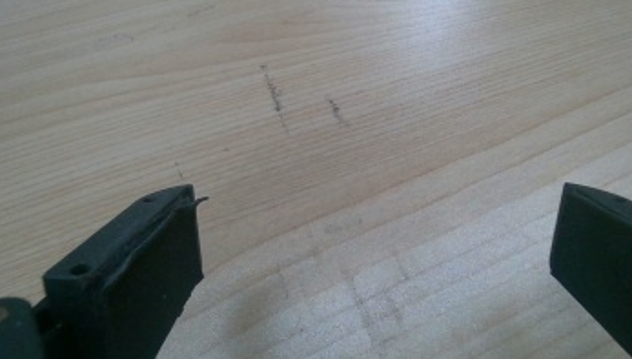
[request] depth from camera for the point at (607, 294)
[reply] The camera's distance to the point at (607, 294) comes out to 7.2 cm.
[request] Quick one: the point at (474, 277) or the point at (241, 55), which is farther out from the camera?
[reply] As for the point at (241, 55) and the point at (474, 277), the farther away is the point at (241, 55).
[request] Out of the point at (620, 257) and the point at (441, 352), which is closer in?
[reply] Between the point at (441, 352) and the point at (620, 257), the nearer to the camera turns out to be the point at (620, 257).
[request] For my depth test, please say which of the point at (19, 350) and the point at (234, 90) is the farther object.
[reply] Of the pair the point at (19, 350) and the point at (234, 90), the one farther out is the point at (234, 90).
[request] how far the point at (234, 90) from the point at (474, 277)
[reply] The estimated distance from the point at (474, 277) to the point at (234, 90) is 11.9 cm.
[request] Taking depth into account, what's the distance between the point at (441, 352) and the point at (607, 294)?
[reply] The real-world distance between the point at (441, 352) and the point at (607, 294) is approximately 4.7 cm.
